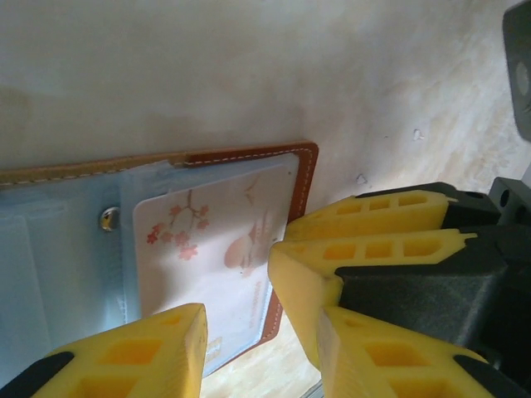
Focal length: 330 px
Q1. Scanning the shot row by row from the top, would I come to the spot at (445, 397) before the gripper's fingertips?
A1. no

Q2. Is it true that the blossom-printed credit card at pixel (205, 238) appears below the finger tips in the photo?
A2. no

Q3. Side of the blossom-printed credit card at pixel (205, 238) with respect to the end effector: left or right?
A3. left

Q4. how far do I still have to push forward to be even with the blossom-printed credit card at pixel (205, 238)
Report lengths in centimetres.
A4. 1.7 cm

